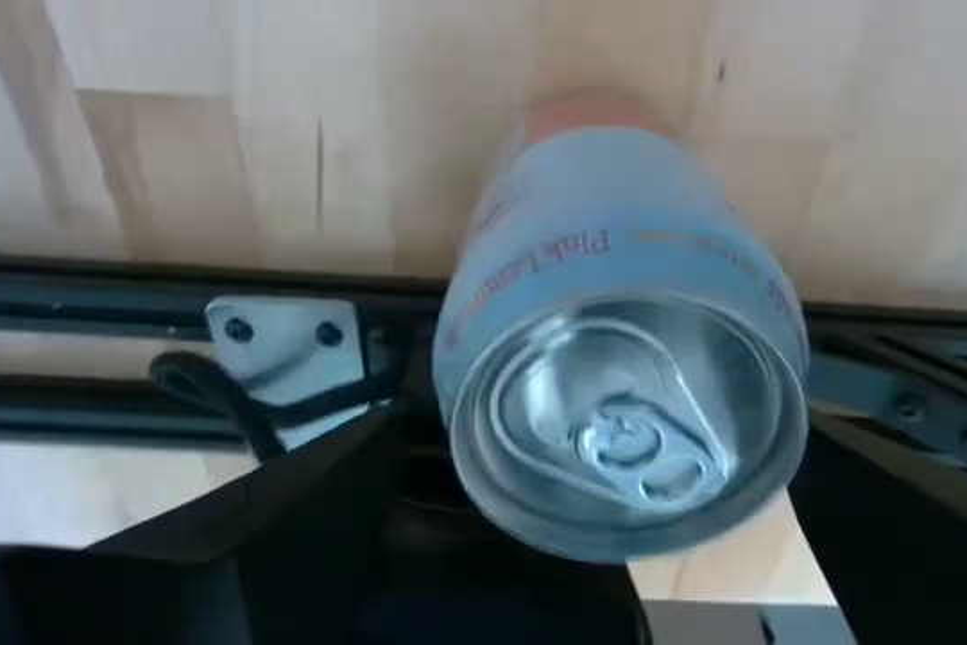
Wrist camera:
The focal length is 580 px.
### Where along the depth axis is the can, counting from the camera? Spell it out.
eight centimetres

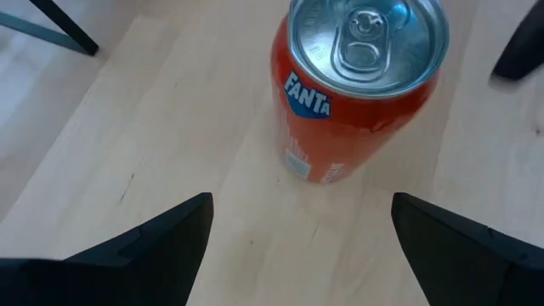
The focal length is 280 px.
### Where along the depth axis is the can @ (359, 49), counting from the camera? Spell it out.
nine centimetres

